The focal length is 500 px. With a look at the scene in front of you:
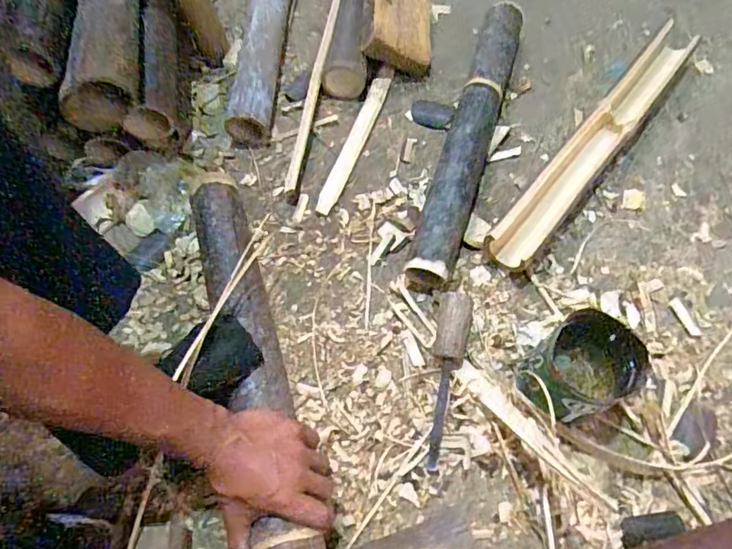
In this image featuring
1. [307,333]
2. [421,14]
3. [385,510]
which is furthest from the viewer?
[421,14]

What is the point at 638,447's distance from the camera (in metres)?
0.579

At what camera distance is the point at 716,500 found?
558 millimetres

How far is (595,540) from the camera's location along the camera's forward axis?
53.3cm

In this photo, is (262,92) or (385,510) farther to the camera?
(262,92)

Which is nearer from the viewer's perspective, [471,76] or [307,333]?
[307,333]

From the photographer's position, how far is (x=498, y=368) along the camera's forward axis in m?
0.615

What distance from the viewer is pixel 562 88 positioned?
31.03 inches

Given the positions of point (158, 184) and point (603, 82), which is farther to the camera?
point (603, 82)

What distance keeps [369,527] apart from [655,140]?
2.246ft

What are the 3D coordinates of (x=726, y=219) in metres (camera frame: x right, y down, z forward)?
(0.502, -0.077, 0.691)

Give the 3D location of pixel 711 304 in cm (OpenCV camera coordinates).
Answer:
(45.0, 3.9, 64.5)

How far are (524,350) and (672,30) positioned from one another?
566 mm

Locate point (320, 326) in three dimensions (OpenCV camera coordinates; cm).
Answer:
(-5.9, 6.8, 65.6)

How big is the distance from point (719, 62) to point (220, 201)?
0.802 metres

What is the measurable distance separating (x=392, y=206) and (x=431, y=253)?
0.431ft

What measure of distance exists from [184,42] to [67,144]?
0.820 feet

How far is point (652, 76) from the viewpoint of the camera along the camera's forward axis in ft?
2.577

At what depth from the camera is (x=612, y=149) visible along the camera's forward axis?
2.346ft

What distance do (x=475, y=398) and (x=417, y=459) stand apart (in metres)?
0.098

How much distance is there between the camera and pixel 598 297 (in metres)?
0.653

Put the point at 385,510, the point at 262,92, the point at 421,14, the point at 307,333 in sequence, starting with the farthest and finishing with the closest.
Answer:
the point at 421,14
the point at 262,92
the point at 307,333
the point at 385,510

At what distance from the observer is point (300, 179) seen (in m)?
0.746
